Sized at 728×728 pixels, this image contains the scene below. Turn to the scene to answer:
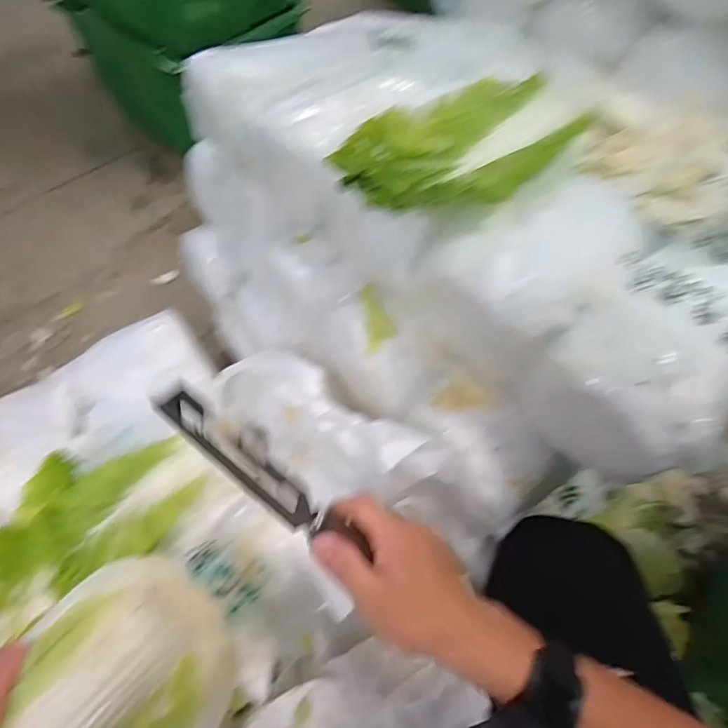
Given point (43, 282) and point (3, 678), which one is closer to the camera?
point (3, 678)

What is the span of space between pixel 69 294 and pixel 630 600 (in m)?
1.296

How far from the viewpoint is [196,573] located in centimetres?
52.4

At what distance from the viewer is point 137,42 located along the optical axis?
1.120 meters

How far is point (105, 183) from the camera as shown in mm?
1301

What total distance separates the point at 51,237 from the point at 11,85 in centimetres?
51.6

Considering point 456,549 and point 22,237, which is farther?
point 22,237

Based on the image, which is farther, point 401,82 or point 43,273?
point 43,273

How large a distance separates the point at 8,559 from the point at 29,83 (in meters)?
1.395

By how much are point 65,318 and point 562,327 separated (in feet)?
3.819

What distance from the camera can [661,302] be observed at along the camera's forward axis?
1.194 ft

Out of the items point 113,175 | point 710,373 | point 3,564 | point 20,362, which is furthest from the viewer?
point 113,175

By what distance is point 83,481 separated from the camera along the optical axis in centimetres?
71.0

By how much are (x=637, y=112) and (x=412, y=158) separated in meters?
0.237

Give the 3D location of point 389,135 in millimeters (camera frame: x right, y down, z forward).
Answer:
(25, -220, 424)

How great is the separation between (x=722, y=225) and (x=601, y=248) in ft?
0.346

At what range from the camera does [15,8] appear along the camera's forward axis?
4.154 ft

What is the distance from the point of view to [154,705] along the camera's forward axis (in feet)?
1.130

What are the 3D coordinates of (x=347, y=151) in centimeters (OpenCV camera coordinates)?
(-1.6, -20.0, 41.5)

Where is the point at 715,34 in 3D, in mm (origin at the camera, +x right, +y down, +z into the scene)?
(431, -404, 540)

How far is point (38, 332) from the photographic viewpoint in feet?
3.501

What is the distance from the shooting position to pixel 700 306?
35.5 cm

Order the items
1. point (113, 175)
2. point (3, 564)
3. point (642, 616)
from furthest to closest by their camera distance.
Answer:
point (113, 175)
point (3, 564)
point (642, 616)
